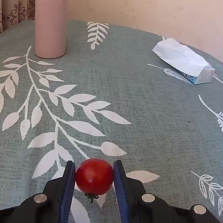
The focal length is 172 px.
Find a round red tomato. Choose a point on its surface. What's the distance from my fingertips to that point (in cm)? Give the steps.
Where the fingertips would meet: at (93, 166), depth: about 13.1 cm
Round red tomato: at (94, 176), depth: about 11.4 cm
Ahead = object depth - fingertip depth = 11.4 - 13.1 = -1.7 cm
Right of the fingertips: about 0.0 cm
Down from the fingertips: about 0.3 cm
Straight-line distance = sqrt(ahead^2 + right^2 + down^2) = sqrt((-1.7)^2 + 0.0^2 + 0.3^2) = 1.7 cm
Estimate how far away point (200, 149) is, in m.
0.206
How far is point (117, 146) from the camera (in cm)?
19.1
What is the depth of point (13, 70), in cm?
25.5
